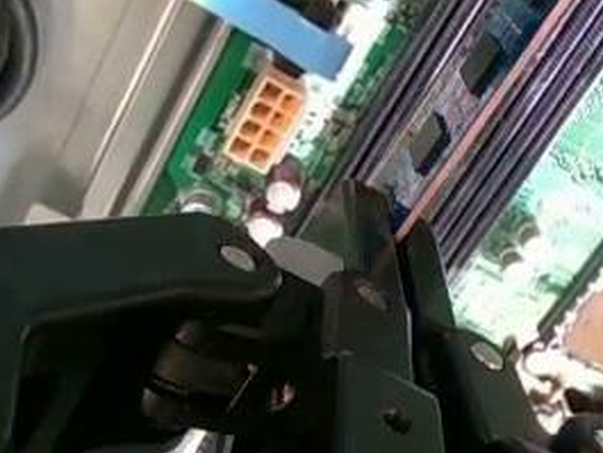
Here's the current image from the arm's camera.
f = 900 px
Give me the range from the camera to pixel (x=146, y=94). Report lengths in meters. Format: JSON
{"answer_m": 0.200}
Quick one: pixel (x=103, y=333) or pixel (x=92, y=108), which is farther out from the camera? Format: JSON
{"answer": "pixel (x=92, y=108)"}
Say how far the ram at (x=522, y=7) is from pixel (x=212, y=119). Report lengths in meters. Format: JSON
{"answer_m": 0.066}
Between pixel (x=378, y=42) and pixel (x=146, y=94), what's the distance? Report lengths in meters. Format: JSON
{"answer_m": 0.054}
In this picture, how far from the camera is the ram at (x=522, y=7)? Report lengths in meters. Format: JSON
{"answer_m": 0.175}
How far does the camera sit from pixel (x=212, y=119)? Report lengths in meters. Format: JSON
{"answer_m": 0.190}
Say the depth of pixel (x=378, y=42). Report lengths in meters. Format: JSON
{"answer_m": 0.179}
